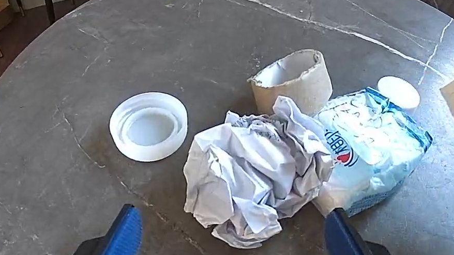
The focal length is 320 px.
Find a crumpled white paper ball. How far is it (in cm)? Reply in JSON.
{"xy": [255, 169], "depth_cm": 11.7}
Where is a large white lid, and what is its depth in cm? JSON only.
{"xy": [149, 133], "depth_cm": 16.0}
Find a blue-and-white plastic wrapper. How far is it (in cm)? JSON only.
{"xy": [372, 146], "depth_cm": 13.7}
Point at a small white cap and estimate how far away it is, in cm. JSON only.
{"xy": [399, 90], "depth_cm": 18.1}
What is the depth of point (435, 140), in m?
0.17
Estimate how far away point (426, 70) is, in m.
0.21
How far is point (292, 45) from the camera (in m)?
0.22
